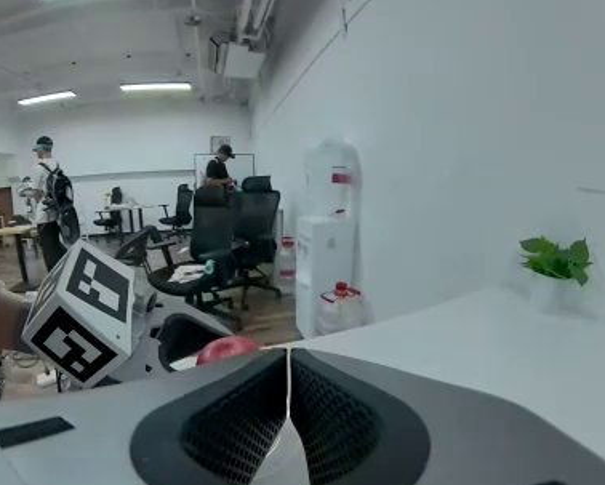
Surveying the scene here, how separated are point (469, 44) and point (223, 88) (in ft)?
14.21

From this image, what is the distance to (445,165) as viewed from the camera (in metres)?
0.80

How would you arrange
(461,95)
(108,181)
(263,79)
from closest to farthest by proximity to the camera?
(461,95)
(263,79)
(108,181)

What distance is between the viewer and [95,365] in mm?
125

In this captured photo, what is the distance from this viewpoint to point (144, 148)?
3.84 m

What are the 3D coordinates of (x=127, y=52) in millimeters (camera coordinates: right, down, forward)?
(-2592, -2772, 2474)

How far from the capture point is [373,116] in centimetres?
114.9

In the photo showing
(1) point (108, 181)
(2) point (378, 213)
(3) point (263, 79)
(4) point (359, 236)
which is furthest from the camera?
(1) point (108, 181)

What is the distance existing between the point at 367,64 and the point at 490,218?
104.0 cm

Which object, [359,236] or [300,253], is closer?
[359,236]

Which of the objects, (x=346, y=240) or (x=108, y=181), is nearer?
(x=346, y=240)

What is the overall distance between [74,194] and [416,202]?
5.55m

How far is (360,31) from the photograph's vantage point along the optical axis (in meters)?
1.09

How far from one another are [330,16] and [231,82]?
9.364ft

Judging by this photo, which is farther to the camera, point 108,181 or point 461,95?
point 108,181

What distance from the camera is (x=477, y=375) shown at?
316mm

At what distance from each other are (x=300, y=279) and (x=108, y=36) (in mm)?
3929

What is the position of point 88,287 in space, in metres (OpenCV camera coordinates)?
(-0.152, 0.034, 0.139)

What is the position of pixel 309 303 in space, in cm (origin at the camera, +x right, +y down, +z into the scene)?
(4.4, 36.9, 144.6)

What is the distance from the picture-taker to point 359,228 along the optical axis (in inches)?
54.61

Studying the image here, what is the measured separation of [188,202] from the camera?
408.7 cm

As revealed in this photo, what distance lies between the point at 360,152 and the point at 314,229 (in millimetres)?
511

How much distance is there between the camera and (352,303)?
4.211 feet
